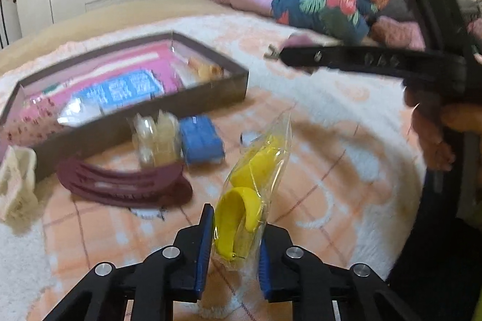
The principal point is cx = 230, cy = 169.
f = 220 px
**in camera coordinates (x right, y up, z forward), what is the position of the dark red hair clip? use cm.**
(-7.8, -1.7, 14.9)

